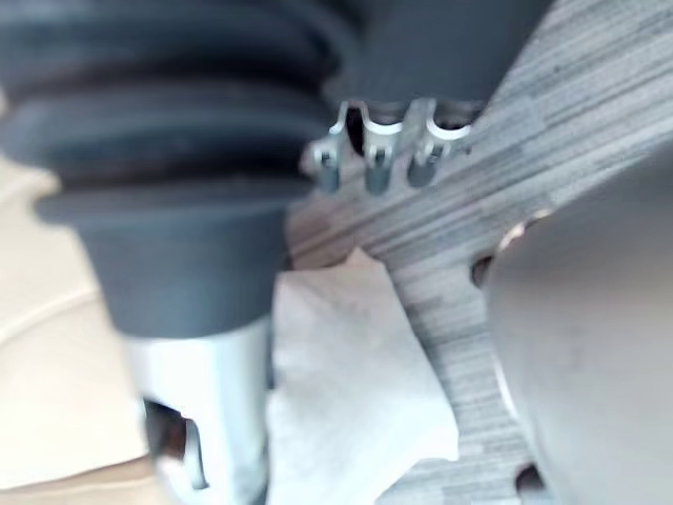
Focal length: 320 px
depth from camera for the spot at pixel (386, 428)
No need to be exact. 41 cm
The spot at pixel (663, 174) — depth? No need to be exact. 10 cm
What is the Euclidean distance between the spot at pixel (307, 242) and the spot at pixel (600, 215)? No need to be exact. 58 cm
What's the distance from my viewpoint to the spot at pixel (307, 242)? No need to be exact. 68 cm
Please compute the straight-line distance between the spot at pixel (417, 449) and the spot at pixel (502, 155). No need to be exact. 49 cm
